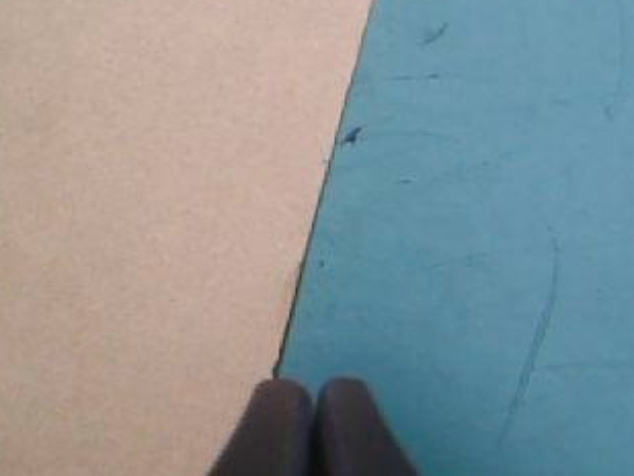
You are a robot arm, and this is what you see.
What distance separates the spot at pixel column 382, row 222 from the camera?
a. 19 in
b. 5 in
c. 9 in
c. 9 in
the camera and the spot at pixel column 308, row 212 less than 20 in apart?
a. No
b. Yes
b. Yes
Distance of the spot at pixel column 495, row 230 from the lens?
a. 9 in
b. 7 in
a. 9 in
